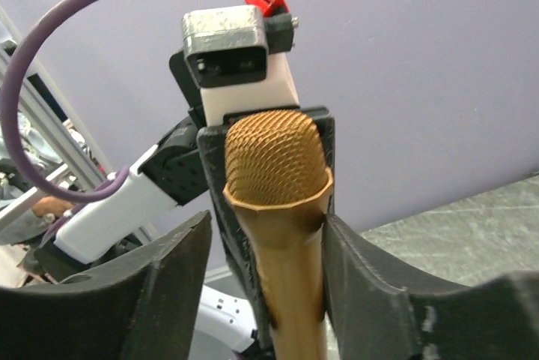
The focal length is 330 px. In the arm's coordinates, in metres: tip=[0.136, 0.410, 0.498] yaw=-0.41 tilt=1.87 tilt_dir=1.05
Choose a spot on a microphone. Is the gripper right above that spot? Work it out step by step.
Microphone: at (280, 181)
Where the gripper would land: (265, 219)
Offset right in the image ≈ 0.014 m
Offset up in the image ≈ -0.008 m (as if seen from straight overhead; perspective puts the point's pixel above the landing spot)
Image right, in the arm's axes = (cos(yaw), sin(yaw)) = (cos(-0.41), sin(-0.41)) = (0.917, -0.399)
Image up, in the arm's axes = (-sin(yaw), cos(yaw)) = (0.399, 0.917)
Move = offset right × image right + offset up × image up = 0.014 × (0.917, -0.399) + (-0.008) × (0.399, 0.917) = (0.010, -0.013) m
Goal = tip + move = (0.136, 0.410) + (0.010, -0.013) = (0.146, 0.397) m
Length of the move = √(0.010² + (-0.013)²) = 0.016 m
Lined up (within 0.02 m)? 0.016 < 0.02, so yes
